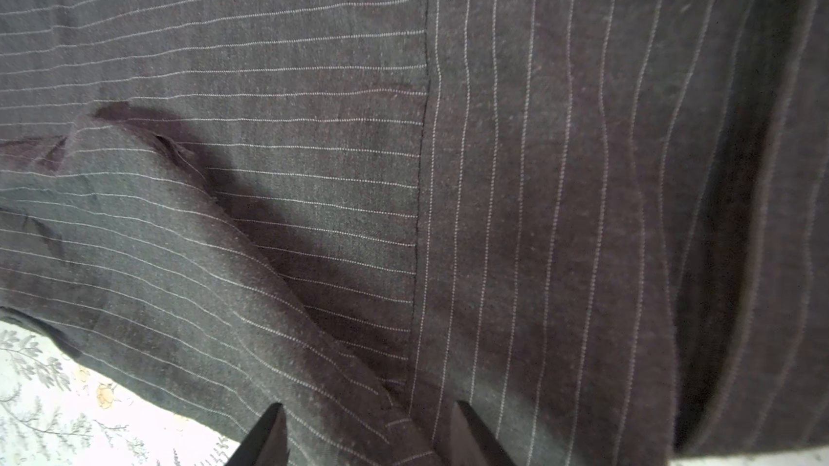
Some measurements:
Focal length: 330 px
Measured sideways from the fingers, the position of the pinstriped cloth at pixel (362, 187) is 0.1 cm to the left.
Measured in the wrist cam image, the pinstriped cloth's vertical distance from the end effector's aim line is 4.0 cm up.
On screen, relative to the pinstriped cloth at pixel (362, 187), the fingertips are lower.
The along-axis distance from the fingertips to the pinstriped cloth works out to 7.7 cm.
